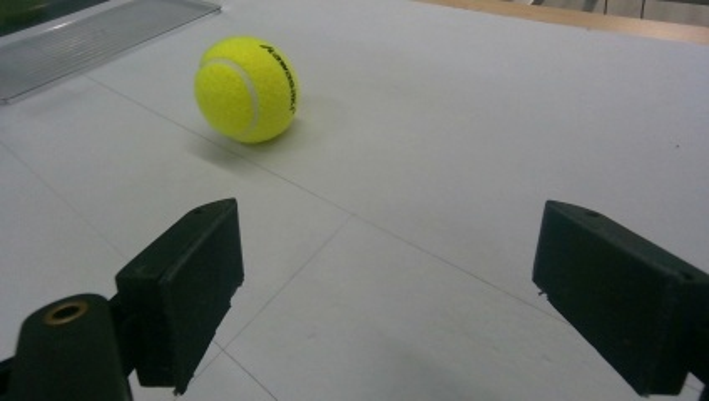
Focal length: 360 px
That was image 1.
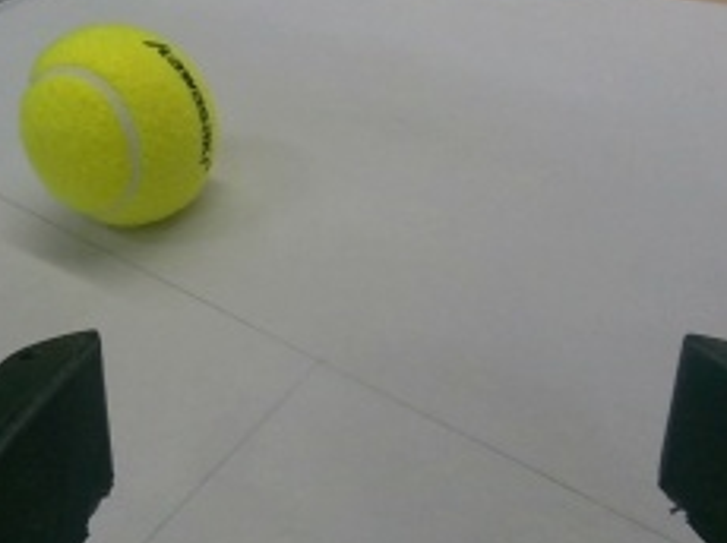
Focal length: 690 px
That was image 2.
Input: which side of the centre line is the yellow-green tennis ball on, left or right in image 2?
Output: left
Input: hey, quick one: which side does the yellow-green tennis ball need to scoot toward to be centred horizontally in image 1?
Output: right
